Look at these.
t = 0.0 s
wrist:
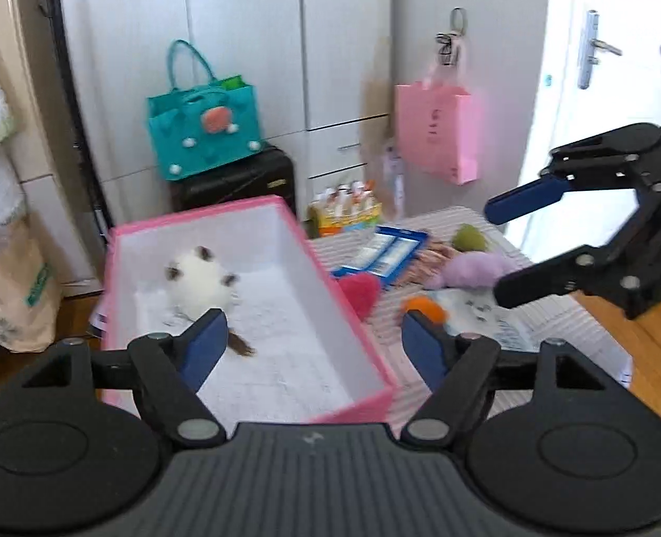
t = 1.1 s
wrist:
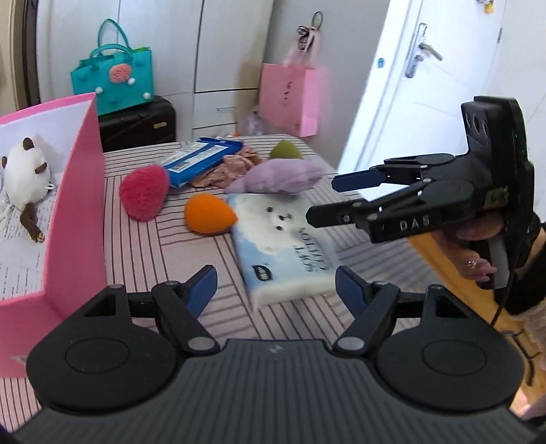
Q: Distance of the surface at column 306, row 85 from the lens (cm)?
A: 81.7 cm
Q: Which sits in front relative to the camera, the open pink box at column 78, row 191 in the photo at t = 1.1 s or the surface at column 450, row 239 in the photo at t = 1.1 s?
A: the open pink box at column 78, row 191 in the photo at t = 1.1 s
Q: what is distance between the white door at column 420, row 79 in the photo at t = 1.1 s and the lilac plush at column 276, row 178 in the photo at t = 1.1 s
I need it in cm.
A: 85.7 cm
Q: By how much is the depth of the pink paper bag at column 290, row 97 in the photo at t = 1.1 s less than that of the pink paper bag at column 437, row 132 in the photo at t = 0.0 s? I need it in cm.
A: 17.6 cm
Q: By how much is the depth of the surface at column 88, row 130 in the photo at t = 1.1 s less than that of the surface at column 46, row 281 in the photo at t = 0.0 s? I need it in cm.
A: 80.9 cm
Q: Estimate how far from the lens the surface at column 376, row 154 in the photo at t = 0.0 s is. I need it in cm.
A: 144.6 cm
